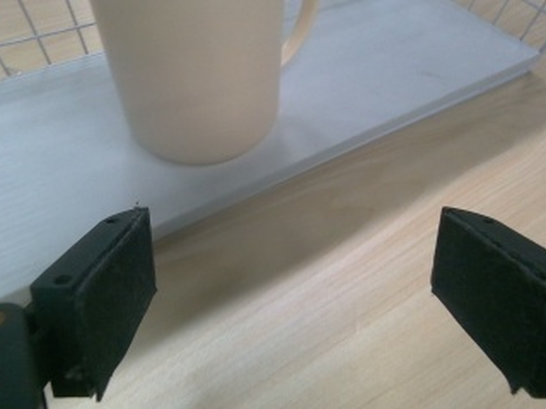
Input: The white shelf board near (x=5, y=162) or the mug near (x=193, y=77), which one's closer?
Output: the mug
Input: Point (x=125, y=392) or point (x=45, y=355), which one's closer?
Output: point (x=45, y=355)
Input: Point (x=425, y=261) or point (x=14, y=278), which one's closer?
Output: point (x=14, y=278)
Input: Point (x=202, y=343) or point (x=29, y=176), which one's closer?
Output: point (x=202, y=343)
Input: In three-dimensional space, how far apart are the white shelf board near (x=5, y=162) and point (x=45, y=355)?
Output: 16.7 cm
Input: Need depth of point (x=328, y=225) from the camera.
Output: 19.8 cm
